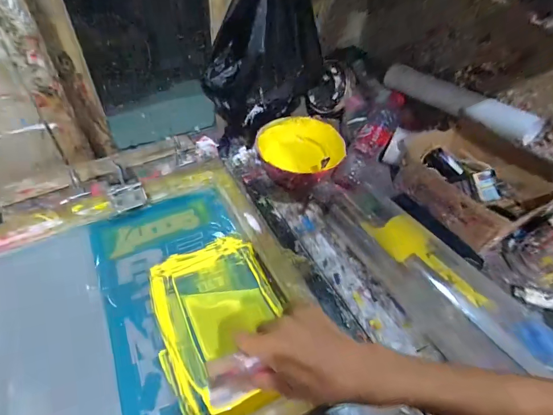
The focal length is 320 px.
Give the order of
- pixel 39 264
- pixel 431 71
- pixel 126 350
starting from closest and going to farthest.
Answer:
pixel 126 350 → pixel 39 264 → pixel 431 71

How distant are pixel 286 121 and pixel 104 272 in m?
0.470

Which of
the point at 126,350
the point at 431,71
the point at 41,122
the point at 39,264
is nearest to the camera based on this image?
the point at 126,350

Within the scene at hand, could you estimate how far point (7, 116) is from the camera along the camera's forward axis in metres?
0.553

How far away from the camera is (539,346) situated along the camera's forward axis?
49.7cm

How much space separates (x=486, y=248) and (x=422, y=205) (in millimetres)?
122

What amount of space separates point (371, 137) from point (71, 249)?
60.1 cm

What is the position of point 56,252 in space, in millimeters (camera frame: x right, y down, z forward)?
(-368, 76, 507)

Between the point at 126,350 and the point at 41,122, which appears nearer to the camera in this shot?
the point at 126,350

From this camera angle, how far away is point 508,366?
1.593ft

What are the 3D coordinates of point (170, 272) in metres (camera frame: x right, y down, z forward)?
(-0.176, 0.106, 0.517)

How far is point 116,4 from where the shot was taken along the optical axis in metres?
0.659

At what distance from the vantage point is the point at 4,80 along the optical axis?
516 mm

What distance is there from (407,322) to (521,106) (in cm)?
43.7

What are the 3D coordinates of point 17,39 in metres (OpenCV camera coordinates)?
(-0.421, -0.273, 0.485)

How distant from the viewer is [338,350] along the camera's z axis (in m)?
0.322

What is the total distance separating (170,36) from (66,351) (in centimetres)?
68.3

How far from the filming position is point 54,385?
44.7cm

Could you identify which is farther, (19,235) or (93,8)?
(93,8)

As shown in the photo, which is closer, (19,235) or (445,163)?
(19,235)

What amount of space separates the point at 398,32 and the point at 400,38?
0.52 inches

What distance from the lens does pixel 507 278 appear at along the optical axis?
22.64 inches

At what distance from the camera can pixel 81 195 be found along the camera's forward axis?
56.7 cm
